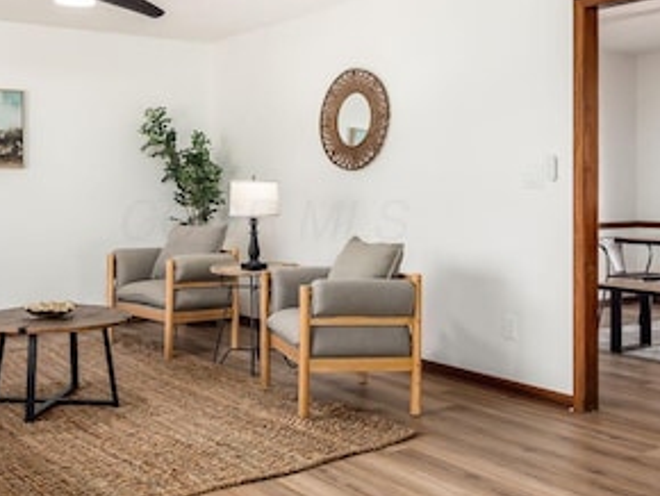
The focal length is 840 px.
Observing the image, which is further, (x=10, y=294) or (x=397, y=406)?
(x=10, y=294)

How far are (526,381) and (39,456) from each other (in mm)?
2647

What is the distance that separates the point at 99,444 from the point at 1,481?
21.3 inches

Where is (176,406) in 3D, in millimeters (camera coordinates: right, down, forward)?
(-804, 819, 4365)

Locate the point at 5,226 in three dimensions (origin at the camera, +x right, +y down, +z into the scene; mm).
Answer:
(-2515, -168, 6357)

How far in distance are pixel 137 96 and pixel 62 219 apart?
48.6 inches

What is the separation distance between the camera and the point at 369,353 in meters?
4.29

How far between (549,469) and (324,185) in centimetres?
318

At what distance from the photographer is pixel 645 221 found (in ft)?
29.1

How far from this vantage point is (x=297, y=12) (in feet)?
20.4

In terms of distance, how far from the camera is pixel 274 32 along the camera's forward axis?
21.8ft

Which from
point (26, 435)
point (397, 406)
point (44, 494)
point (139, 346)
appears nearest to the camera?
point (44, 494)

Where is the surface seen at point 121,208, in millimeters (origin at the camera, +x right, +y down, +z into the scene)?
(-1754, -336, 6961)

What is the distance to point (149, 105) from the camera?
708 cm

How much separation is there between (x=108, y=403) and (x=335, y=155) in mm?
2594

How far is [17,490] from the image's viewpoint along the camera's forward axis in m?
3.12

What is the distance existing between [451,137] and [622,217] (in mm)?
4285

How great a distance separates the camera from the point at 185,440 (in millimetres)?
3788

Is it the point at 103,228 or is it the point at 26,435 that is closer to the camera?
the point at 26,435

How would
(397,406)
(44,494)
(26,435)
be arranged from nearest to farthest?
(44,494) → (26,435) → (397,406)

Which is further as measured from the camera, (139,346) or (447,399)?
(139,346)

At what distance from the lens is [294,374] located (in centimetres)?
516

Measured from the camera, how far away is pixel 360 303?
4241 mm
